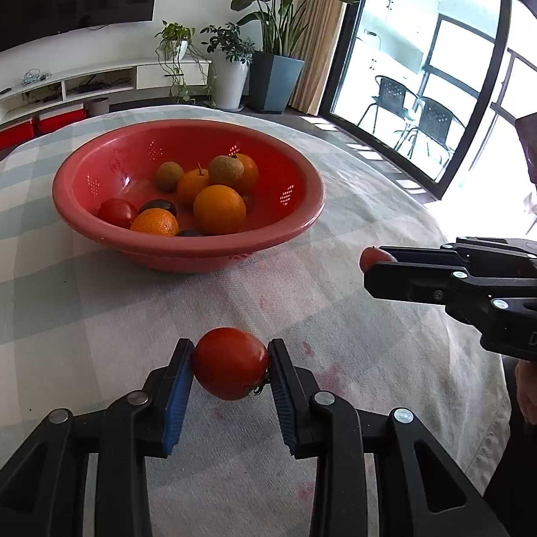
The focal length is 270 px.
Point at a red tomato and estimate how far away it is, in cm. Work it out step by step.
Location: (229, 360)
Edges: (201, 337), (255, 386)
Span in the image = sqrt((255 - 201)**2 + (386 - 337)**2) = 73 px
Physical span ~ 3.0 cm
Distance from the camera = focal length * physical span / span in the image = 270 * 3.0 / 73 = 11.1 cm
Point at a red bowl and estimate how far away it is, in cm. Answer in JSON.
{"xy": [119, 163], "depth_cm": 21.2}
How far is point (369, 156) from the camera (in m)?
1.729
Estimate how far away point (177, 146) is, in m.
0.241
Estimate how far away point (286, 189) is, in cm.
20.9
